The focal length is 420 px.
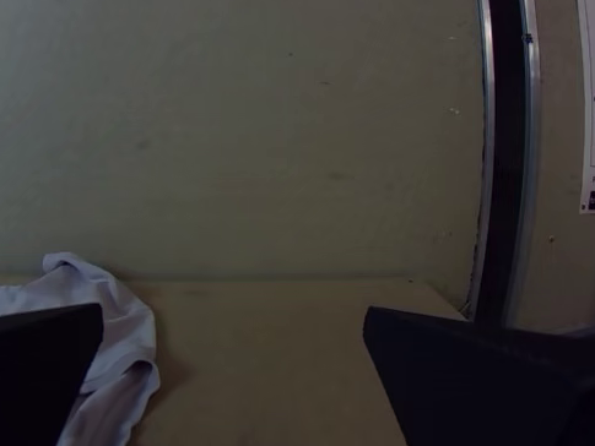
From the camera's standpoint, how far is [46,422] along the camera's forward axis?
0.229ft

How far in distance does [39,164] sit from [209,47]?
290 mm

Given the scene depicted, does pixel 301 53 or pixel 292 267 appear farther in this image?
pixel 292 267

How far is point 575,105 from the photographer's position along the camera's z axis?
1.905ft

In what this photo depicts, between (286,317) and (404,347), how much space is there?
0.37 m

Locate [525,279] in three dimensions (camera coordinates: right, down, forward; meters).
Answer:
(0.390, 0.097, 0.637)

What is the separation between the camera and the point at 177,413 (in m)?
0.28

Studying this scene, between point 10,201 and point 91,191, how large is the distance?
137mm

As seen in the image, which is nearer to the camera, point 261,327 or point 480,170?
point 261,327

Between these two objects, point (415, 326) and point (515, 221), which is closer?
point (415, 326)

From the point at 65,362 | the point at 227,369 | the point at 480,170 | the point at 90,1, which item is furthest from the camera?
the point at 480,170

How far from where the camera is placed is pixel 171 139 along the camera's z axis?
0.53 meters

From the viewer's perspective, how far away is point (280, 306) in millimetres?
481

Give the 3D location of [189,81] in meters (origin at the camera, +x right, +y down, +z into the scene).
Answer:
(-0.137, -0.186, 0.516)

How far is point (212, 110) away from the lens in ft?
1.73

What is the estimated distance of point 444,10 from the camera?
53.8 cm

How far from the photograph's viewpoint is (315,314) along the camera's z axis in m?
0.47

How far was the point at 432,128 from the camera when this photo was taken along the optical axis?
0.57 meters

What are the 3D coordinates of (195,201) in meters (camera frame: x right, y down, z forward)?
(-0.135, -0.029, 0.551)

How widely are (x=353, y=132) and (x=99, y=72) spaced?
0.35 m

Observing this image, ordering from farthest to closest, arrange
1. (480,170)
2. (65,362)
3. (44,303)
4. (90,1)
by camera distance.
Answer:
(480,170) > (90,1) > (44,303) > (65,362)

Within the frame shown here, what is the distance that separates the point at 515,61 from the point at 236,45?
427mm

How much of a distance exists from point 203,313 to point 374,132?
32.5 centimetres
